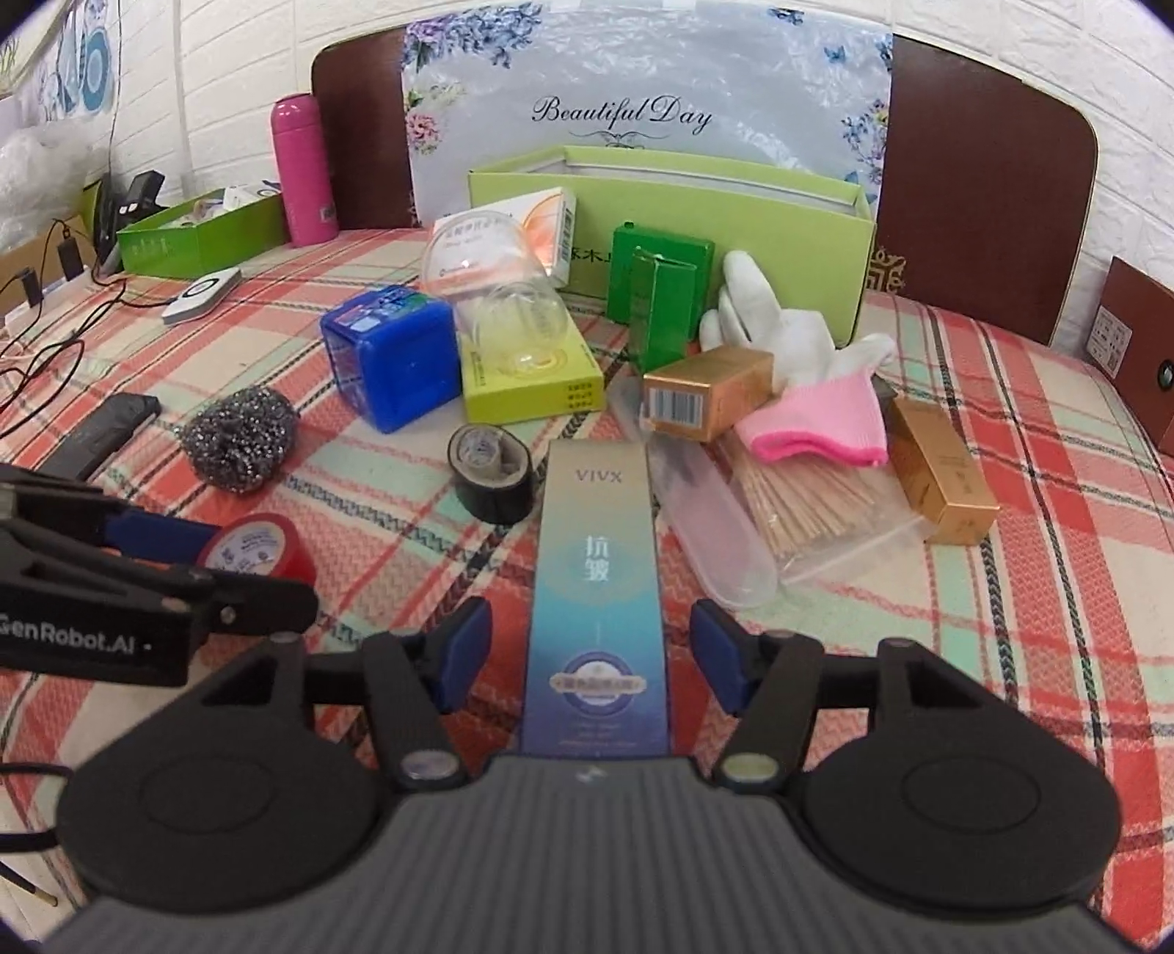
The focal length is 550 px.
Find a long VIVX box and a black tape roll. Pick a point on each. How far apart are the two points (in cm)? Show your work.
Long VIVX box: at (599, 588), depth ≈ 14.3 cm
Black tape roll: at (491, 470), depth ≈ 20.7 cm
Offset in the image plane ≈ 5.1 cm
Depth offset = 20.7 - 14.3 = 6.4 cm
Distance = sqrt(offset in the image plane^2 + depth offset^2) = sqrt(5.1^2 + 6.4^2) = 8.2 cm
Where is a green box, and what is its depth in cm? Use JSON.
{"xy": [734, 213], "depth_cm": 29.1}
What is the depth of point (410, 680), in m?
0.076
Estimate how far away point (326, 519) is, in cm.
20.9
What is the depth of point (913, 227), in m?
0.381
